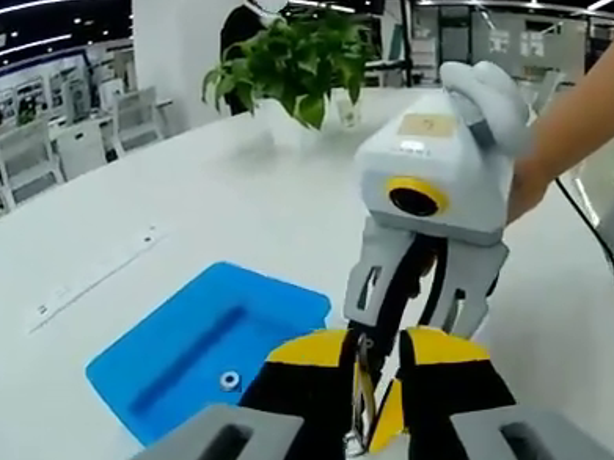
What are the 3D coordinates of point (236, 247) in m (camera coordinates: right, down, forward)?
(-0.091, 0.023, 0.420)

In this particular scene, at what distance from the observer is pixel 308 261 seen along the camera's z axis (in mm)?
377

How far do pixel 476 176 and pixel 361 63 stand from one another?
0.63m

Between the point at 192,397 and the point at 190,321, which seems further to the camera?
the point at 190,321

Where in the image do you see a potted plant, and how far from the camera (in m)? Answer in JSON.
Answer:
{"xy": [297, 62], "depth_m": 0.597}

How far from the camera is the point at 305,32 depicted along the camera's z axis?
25.51 inches

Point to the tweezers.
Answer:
[365, 405]

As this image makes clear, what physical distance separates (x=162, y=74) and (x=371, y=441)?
3.47 meters

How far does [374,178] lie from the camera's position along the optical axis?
142 mm

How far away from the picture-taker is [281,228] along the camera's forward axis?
1.476 feet

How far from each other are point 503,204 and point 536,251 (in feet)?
0.83

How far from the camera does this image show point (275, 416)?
7.2cm

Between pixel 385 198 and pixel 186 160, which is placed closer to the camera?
pixel 385 198

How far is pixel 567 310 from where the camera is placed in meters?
0.23

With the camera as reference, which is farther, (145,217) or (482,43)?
(482,43)

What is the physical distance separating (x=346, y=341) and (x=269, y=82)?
0.64 metres

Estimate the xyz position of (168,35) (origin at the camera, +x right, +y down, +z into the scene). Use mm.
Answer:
(-1440, -1768, 2608)

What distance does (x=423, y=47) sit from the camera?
4.84 m

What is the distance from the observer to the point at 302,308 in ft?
0.85
